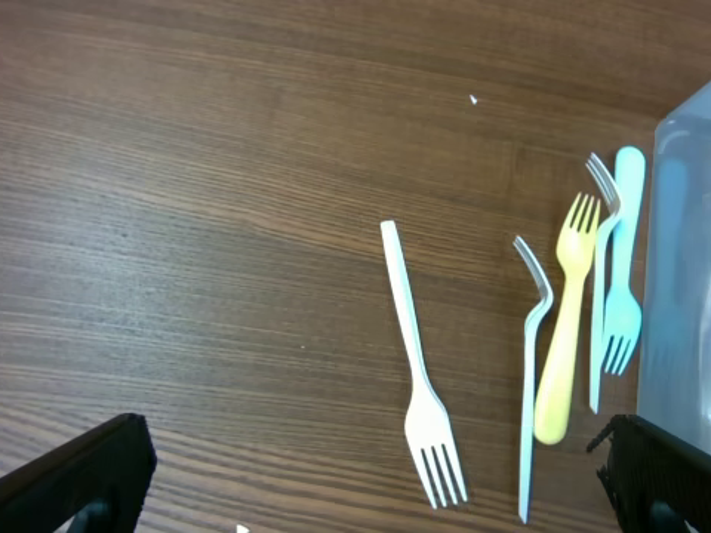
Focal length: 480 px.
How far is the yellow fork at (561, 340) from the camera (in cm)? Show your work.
Physical size ≈ 16.6 cm
Edge pixels: (545, 443), (584, 194)
Size in pixels = sqrt((584 - 545)^2 + (443 - 194)^2) = 252 px
Depth = focal length * physical size / size in pixels = 480 * 16.6 / 252 = 31.6 cm
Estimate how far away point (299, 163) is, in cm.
30.8
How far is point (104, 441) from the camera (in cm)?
8.1
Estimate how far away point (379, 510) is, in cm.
26.9
